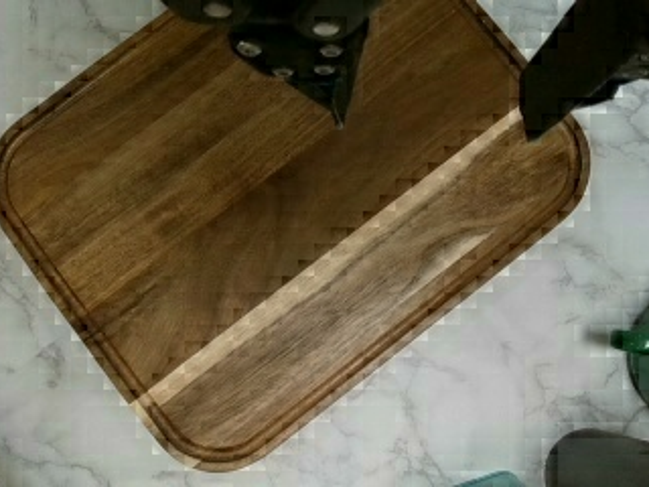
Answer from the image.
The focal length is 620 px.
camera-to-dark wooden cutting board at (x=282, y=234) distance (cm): 46.7
